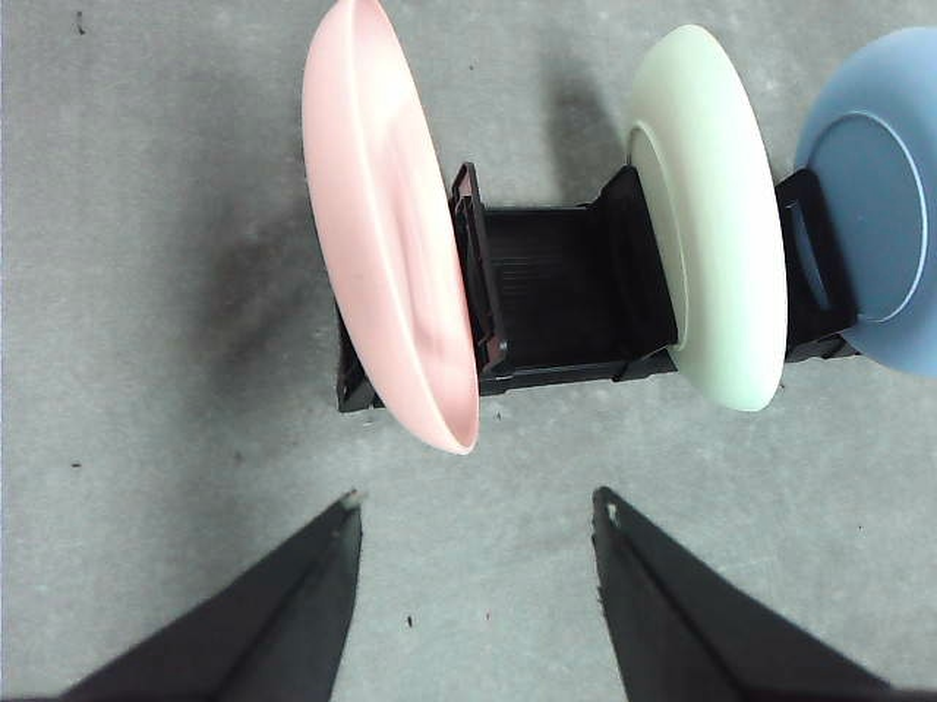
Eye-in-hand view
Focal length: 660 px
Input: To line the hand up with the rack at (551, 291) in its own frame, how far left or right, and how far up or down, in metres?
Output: right: 0.044 and down: 0.041
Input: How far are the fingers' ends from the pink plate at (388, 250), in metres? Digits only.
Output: 0.109
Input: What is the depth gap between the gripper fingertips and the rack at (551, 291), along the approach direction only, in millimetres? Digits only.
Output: 304
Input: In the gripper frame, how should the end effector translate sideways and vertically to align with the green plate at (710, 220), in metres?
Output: right: 0.096 and up: 0.025
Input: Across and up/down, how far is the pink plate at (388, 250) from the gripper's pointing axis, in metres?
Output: left: 0.030 and up: 0.028
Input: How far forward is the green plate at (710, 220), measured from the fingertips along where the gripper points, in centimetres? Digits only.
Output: 17.8
